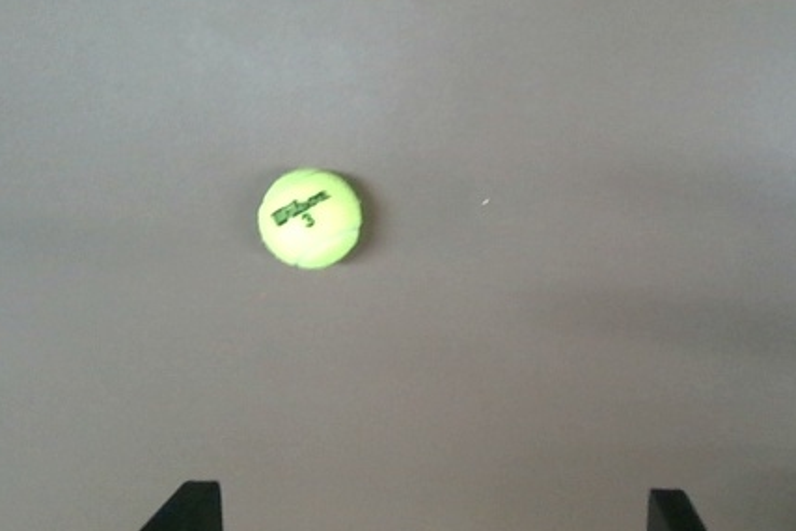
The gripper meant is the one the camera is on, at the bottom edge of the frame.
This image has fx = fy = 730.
How far back from the lens is the tennis ball? Reply in plain English.

The tennis ball sits about 474 millimetres away.

The tennis ball: left or right of the hand? Reply in plain English.

Confirmed: left.

Which direction along the image's vertical axis must the gripper shift to point at the tennis ball? Reply in plain English.

Camera frame says up.

